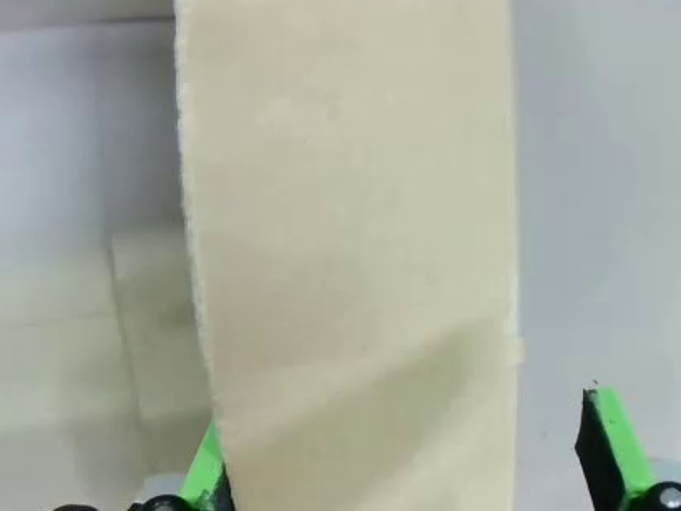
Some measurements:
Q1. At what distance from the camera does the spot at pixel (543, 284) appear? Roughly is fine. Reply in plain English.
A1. Roughly 14 inches.

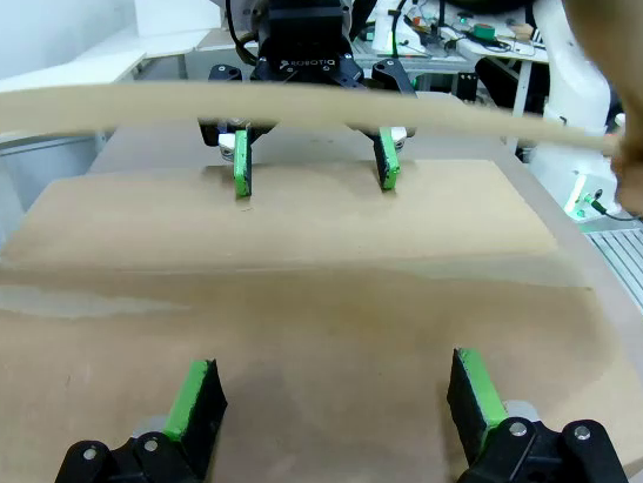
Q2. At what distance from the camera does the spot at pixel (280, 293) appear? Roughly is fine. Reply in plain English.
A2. Roughly 8 inches.

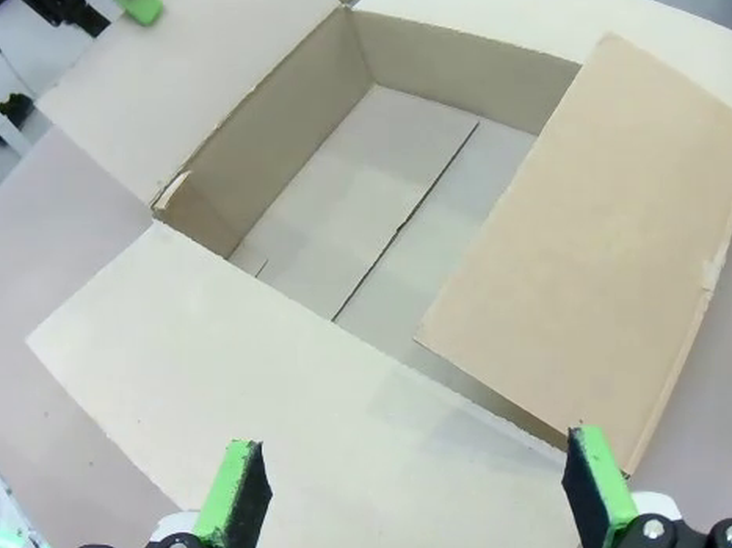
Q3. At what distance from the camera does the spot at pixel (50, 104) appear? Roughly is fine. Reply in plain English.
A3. Roughly 14 inches.

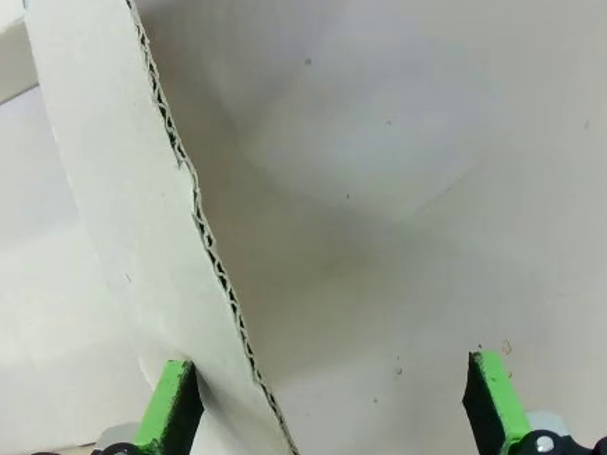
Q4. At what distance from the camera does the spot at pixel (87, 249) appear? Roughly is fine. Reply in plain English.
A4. Roughly 12 inches.

